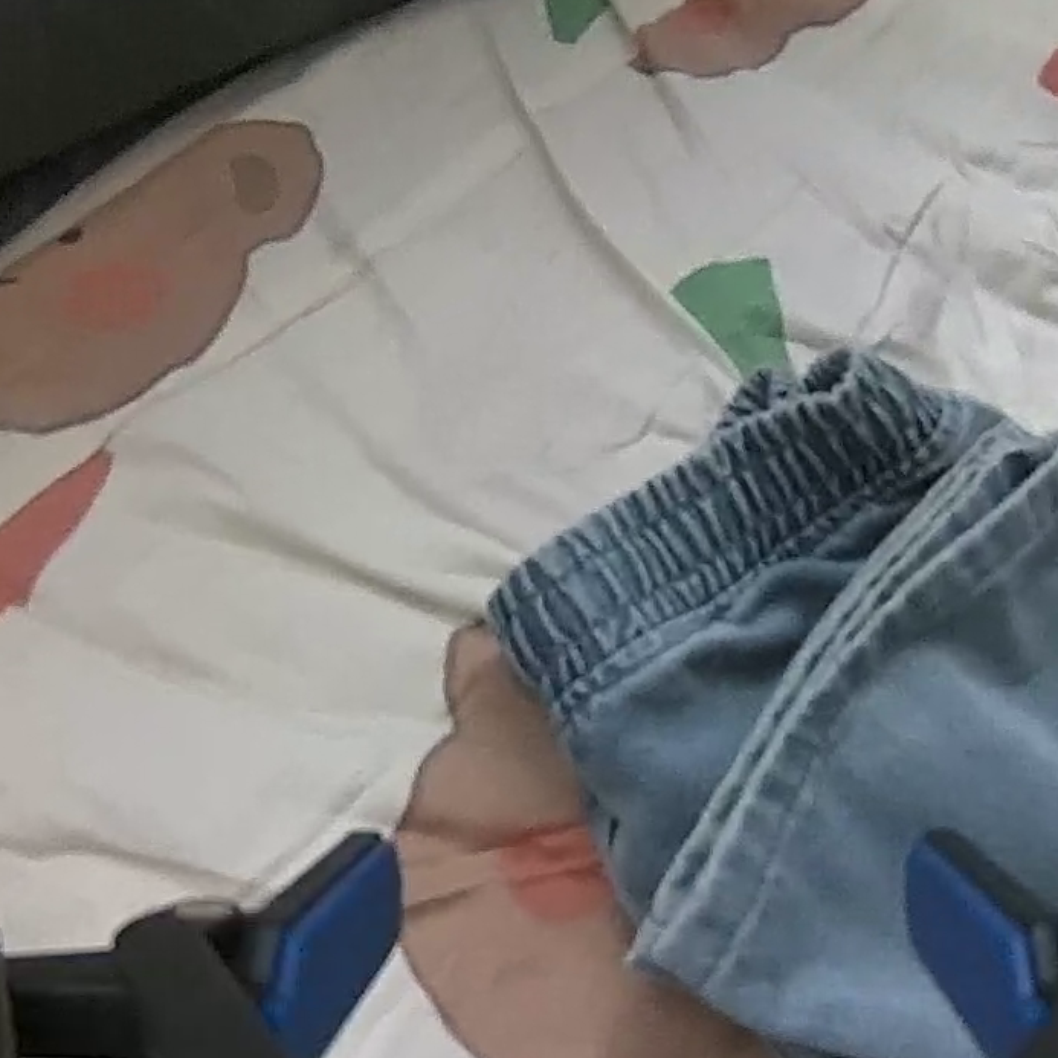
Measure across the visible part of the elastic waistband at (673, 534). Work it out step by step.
Actual span ≈ 15.0 cm
Edges: (502, 641), (917, 384)
Apparent span = √((917 − 502)² + (641 − 384)²) = 488 px
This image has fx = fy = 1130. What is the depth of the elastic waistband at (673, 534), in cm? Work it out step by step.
Depth = focal length × actual span / apparent span = 1130 × 15.0 / 488 = 34.7 cm
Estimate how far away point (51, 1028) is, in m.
0.086
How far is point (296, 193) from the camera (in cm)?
43.8
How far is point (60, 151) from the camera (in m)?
0.420
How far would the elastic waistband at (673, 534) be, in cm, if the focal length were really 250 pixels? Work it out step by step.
Depth = focal length × actual span / apparent span = 250 × 15.0 / 488 = 7.7 cm
